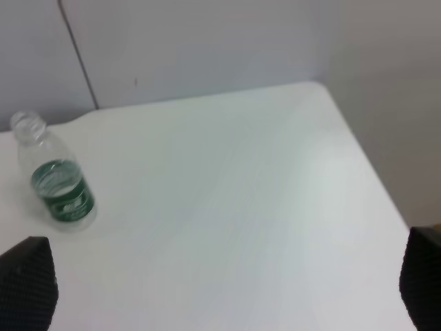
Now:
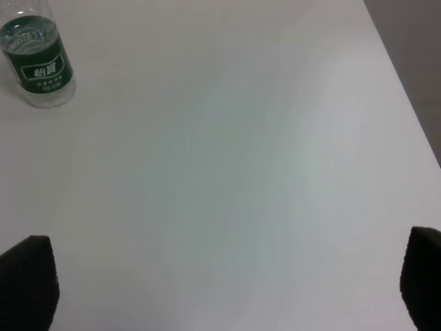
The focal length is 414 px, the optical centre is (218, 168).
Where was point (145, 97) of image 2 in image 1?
[157, 212]
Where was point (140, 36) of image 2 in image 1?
[148, 155]
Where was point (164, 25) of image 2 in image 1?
[167, 142]
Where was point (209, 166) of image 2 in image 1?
[219, 272]
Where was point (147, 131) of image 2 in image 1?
[161, 244]
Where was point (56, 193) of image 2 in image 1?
[89, 313]
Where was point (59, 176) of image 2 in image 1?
[90, 297]
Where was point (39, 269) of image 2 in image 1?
on the gripper
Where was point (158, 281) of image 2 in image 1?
out of view
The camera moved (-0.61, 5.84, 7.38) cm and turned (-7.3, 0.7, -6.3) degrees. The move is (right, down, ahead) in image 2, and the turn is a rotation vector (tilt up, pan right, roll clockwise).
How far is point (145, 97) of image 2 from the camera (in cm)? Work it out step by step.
Match in image 1: (157, 212)
Lens distortion: small
With the camera's turn undone = (157, 212) rotated by (7.3, -0.7, 6.3) degrees = (151, 152)
Parallax in y = 152 − 97 = 55 px
Pixels from centre = 152 − 168 = -16 px
Depth = (focal length × move down − pixels from centre × move ahead) ÷ parallax = (414 × 5.84 − (-16) × 7.38) ÷ 55 = (2417.76 − (-118.08)) ÷ 55 = 2535.84 ÷ 55 = 46.1 cm
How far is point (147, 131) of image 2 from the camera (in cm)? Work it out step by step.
Match in image 1: (161, 244)
Lens distortion: small
With the camera's turn undone = (161, 244) rotated by (7.3, -0.7, 6.3) degrees = (152, 184)
Parallax in y = 184 − 131 = 53 px
Pixels from centre = 184 − 168 = 16 px
Depth = (focal length × move down − pixels from centre × move ahead) ÷ parallax = (414 × 5.84 − 16 × 7.38) ÷ 53 = (2417.76 − 118.08) ÷ 53 = 2299.68 ÷ 53 = 43.4 cm
